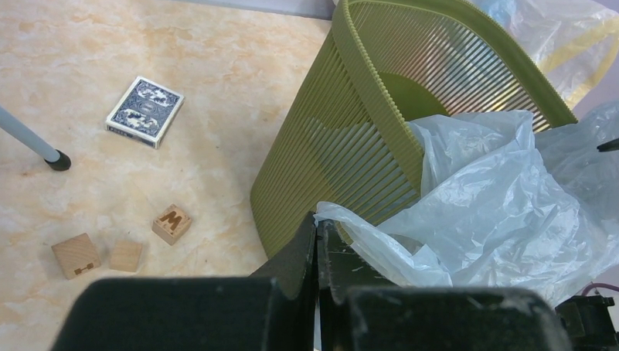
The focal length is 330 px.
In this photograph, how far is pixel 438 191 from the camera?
0.164 meters

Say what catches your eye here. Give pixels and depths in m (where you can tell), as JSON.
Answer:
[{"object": "card deck", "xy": [144, 111], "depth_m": 0.439}, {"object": "film", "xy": [488, 216]}]

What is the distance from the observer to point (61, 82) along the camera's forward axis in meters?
0.429

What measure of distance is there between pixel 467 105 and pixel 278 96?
31.3cm

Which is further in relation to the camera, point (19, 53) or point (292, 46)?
point (292, 46)

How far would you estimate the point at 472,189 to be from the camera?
0.165 metres

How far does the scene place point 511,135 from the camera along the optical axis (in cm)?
17.6

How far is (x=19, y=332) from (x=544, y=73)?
2.568ft

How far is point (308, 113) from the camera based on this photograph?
287mm

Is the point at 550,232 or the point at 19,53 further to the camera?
the point at 19,53

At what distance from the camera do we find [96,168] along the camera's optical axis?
39.7 centimetres

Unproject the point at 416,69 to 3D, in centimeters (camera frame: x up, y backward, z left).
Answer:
(12.9, -40.5, -13.1)

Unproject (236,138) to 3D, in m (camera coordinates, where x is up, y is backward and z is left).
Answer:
(0.055, -0.504, 0.108)

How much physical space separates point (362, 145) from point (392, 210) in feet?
0.160

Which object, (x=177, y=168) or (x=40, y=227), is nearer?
(x=40, y=227)

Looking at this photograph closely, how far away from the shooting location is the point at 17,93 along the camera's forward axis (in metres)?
0.401

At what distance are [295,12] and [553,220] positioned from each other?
0.718 m

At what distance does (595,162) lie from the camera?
9.25 inches
